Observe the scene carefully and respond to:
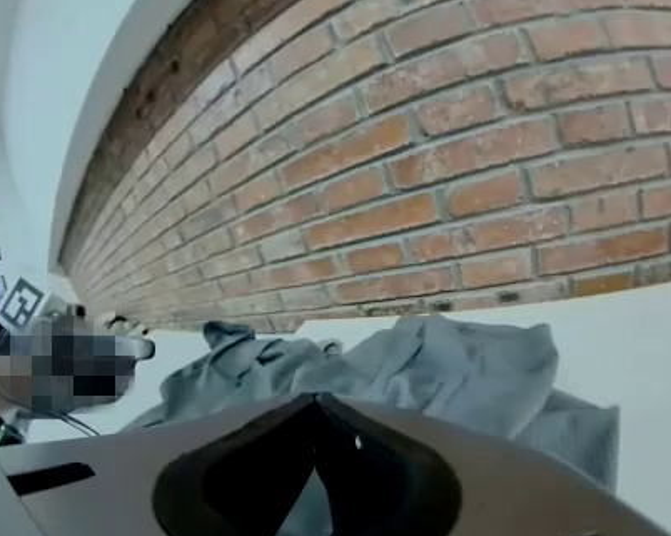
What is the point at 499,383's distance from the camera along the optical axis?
196 mm

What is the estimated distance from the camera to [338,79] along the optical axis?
0.327 m

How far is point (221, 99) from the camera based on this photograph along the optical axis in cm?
40.6

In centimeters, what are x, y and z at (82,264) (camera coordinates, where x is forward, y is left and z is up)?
(118.3, 162.8, 3.3)

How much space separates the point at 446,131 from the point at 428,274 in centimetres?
21.9

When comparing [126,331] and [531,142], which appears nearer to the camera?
[531,142]

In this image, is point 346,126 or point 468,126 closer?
point 468,126

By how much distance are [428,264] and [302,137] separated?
29.0 centimetres

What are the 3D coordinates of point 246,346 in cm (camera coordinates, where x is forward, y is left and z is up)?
(34.7, 13.1, -11.6)

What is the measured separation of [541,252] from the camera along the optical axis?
320 millimetres

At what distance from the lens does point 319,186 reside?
413 mm

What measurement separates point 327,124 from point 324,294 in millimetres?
312

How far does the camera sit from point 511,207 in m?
0.315

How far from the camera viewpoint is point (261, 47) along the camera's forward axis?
337 mm

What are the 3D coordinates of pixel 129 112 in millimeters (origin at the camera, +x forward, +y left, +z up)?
(506, 562, 439)

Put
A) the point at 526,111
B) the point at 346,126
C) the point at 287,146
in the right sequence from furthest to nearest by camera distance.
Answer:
the point at 287,146 → the point at 346,126 → the point at 526,111

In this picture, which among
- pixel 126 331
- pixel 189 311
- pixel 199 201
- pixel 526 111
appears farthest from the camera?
pixel 126 331

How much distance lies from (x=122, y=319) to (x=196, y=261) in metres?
0.976

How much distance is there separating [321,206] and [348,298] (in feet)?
0.597

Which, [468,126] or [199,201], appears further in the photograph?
[199,201]

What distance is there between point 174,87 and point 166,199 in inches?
11.26

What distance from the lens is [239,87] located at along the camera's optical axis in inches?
15.09

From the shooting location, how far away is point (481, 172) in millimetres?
314
